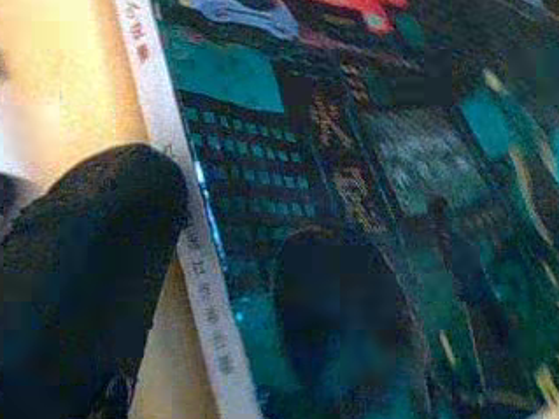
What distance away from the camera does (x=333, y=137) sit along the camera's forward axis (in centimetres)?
12.9

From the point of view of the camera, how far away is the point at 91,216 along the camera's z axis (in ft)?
0.264

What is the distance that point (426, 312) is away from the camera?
0.128 meters

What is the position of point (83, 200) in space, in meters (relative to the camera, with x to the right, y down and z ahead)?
(-0.022, -0.001, 0.084)

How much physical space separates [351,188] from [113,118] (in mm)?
43

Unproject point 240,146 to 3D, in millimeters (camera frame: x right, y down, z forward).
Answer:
(-6, -10, 115)

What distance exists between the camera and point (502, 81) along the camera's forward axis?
6.68 inches

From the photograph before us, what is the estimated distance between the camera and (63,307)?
0.071 m

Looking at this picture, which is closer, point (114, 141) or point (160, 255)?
point (160, 255)

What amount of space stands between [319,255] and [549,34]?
0.117 metres

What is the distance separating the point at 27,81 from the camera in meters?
0.120

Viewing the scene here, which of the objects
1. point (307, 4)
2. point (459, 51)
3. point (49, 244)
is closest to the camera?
point (49, 244)

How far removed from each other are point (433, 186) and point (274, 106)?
40mm

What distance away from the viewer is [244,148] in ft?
0.378

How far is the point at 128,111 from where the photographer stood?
0.124 metres

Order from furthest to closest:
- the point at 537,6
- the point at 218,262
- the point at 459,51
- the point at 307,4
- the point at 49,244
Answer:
the point at 537,6 > the point at 459,51 > the point at 307,4 > the point at 218,262 > the point at 49,244

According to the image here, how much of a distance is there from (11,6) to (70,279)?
6.8 cm

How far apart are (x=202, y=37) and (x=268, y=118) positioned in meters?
0.017

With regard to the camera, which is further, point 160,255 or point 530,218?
point 530,218

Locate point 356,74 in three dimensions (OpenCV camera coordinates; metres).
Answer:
(0.015, -0.026, 0.139)

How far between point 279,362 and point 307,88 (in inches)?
1.93

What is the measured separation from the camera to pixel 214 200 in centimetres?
10.9
